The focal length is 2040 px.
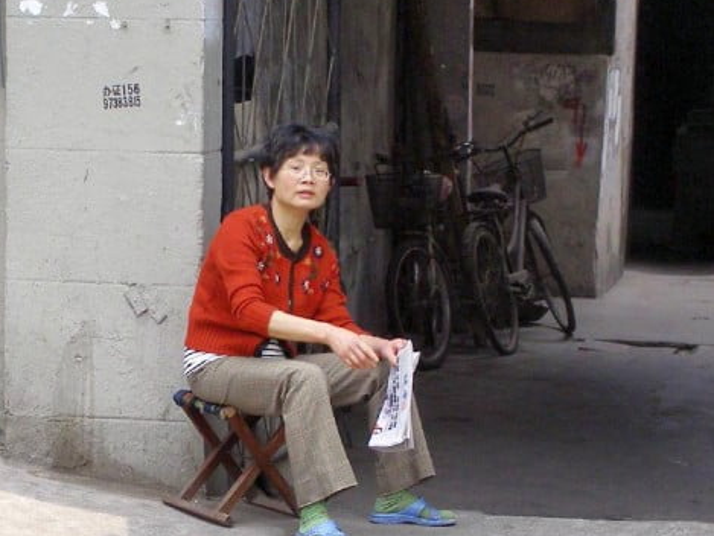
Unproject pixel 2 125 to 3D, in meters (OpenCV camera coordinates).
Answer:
(-1.42, -0.57, 8.13)

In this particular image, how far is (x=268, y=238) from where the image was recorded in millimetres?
7393

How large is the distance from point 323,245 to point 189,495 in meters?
1.06

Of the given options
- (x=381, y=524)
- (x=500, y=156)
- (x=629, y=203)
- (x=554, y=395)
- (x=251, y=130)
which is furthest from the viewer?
(x=629, y=203)

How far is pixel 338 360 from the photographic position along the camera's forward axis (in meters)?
7.39

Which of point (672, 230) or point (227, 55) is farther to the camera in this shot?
point (672, 230)

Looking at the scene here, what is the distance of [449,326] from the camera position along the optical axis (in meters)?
12.3

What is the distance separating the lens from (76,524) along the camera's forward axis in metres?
7.35

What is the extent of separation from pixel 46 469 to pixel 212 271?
3.81ft

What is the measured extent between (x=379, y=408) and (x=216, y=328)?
2.17ft

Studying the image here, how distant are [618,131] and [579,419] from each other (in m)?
6.65

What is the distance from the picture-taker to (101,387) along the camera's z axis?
784 centimetres

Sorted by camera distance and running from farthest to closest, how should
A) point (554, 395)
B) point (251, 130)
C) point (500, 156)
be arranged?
1. point (500, 156)
2. point (554, 395)
3. point (251, 130)

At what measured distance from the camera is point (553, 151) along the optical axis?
15.7 m

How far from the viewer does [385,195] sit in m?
11.9

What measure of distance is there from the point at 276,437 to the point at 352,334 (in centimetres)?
49

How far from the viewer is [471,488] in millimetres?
8754

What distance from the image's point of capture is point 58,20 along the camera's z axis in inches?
306

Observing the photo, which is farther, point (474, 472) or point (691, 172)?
point (691, 172)

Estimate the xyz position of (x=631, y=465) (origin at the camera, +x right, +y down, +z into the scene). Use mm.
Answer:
(1252, 902, 9341)

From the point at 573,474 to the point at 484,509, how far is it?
0.94m

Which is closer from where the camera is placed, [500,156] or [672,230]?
[500,156]

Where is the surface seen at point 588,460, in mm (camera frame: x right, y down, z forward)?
(1067, 889, 9420)
